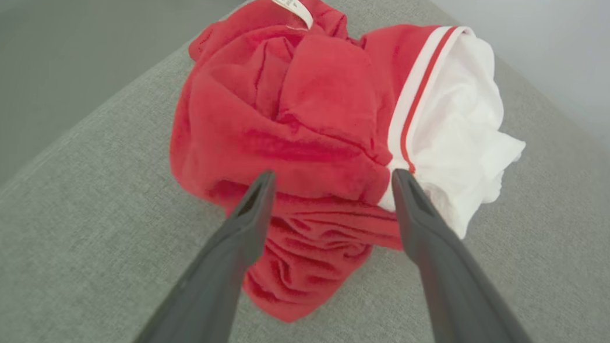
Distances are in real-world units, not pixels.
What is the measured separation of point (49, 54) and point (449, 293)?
740 mm

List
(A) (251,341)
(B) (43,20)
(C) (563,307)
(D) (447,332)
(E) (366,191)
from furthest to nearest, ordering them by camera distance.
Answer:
(B) (43,20) > (C) (563,307) > (A) (251,341) > (E) (366,191) > (D) (447,332)

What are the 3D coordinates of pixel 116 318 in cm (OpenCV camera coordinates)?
(-10.3, 8.1, 16.0)

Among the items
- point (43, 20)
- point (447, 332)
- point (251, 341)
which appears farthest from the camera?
point (43, 20)

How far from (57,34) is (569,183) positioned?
0.84 m

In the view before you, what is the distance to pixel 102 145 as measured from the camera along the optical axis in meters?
0.20

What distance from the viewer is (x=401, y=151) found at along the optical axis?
0.14 m

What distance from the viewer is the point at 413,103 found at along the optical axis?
0.470ft

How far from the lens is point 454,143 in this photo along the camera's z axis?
0.14m

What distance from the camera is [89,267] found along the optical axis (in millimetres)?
168

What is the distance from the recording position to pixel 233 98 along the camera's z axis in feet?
0.44

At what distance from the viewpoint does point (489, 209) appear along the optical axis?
21.1 centimetres

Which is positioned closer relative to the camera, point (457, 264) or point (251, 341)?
point (457, 264)

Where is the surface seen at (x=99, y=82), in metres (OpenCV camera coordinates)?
(-0.374, -0.163, 0.533)

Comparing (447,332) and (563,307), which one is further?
(563,307)

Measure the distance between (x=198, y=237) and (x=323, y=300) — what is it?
84 mm

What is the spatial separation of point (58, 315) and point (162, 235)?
66 mm

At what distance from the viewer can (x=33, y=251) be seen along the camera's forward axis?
6.67 inches

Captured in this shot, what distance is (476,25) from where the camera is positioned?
381mm

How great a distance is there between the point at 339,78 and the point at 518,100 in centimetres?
25.4

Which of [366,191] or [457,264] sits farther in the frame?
[366,191]

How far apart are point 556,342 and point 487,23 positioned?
39.7 centimetres

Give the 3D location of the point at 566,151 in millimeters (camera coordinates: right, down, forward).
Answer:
(273, -21, 263)
